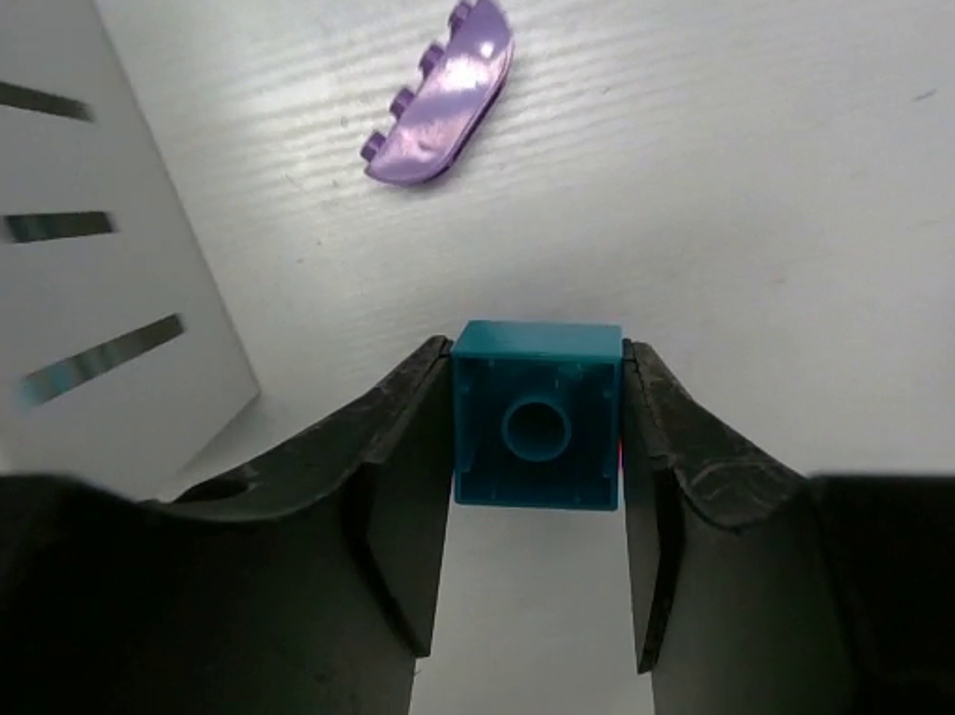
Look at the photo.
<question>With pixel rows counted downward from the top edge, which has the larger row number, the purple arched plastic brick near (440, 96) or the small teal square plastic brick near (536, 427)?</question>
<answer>The small teal square plastic brick</answer>
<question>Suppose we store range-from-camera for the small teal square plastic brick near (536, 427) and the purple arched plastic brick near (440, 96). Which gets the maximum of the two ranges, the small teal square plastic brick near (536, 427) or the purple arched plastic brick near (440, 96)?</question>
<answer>The purple arched plastic brick</answer>
